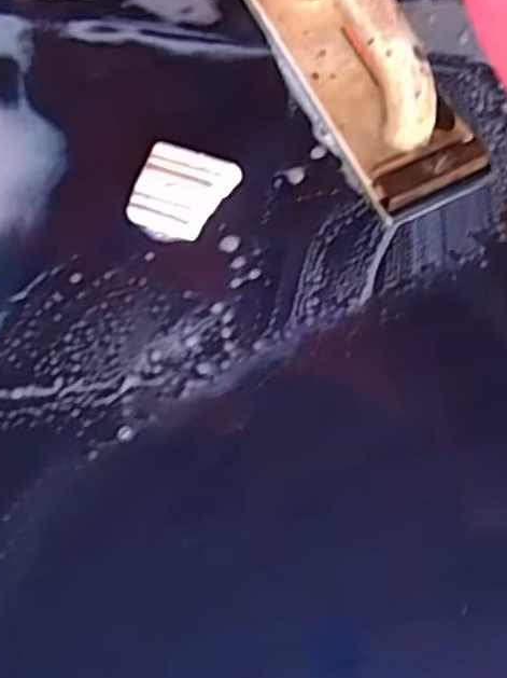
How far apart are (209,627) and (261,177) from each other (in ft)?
0.936

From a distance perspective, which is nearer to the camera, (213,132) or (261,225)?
(261,225)

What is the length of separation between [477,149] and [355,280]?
0.371 ft

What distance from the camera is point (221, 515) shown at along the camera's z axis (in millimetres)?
437

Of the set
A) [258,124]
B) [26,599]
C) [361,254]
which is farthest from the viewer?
[258,124]

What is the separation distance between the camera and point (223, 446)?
0.443m

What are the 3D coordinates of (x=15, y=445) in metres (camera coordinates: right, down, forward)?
(-0.124, 0.054, 0.437)

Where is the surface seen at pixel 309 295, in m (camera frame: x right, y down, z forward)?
(0.033, -0.026, 0.460)

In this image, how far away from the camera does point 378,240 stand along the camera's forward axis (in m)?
0.470

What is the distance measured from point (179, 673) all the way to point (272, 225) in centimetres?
24.2

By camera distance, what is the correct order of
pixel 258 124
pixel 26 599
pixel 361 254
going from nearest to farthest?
pixel 26 599, pixel 361 254, pixel 258 124

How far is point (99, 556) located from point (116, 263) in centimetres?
15.7

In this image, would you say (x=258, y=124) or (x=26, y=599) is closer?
(x=26, y=599)

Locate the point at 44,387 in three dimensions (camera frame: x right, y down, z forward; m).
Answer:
(-0.112, 0.024, 0.444)

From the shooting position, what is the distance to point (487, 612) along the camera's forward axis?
0.459 m

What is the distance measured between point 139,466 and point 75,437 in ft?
0.123

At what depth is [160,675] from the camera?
1.370 feet

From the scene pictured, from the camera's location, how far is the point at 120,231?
0.465 m

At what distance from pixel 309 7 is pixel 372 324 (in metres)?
0.220

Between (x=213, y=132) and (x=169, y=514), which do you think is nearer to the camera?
(x=169, y=514)

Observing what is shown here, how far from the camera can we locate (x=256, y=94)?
1.776 feet

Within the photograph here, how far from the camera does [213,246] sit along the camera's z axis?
46.4cm

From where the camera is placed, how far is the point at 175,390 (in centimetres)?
44.5
